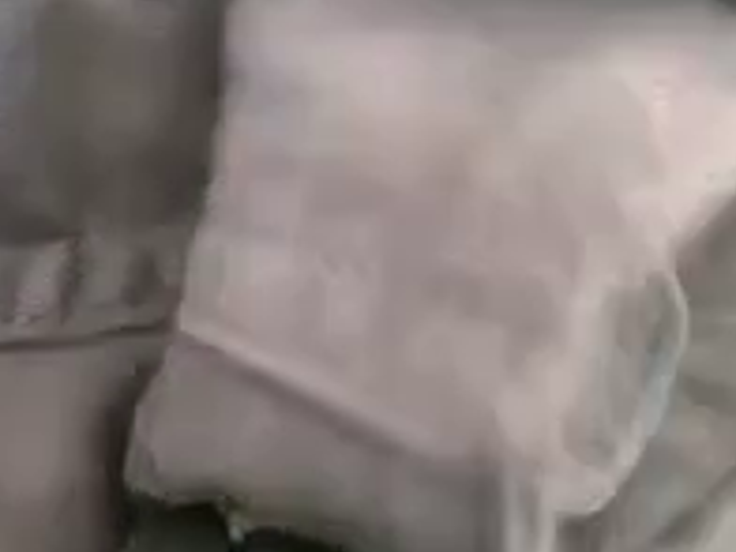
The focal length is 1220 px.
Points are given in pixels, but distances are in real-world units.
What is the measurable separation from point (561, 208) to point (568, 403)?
1.3 cm

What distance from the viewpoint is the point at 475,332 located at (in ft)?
0.274

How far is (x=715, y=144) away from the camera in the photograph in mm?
86

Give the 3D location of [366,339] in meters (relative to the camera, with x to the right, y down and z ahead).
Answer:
(0.000, 0.004, 0.085)

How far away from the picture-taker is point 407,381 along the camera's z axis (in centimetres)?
8.4

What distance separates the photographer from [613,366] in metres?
0.082

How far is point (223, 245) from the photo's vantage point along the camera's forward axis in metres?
0.088

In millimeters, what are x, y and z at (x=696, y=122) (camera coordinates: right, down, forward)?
(21, -10, 86)

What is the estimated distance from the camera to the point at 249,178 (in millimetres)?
88

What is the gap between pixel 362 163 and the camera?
0.283ft

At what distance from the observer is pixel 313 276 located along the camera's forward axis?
8.6 cm

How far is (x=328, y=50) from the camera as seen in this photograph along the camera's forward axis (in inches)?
3.46

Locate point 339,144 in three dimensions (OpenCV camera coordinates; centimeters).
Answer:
(-0.2, -0.9, 8.7)
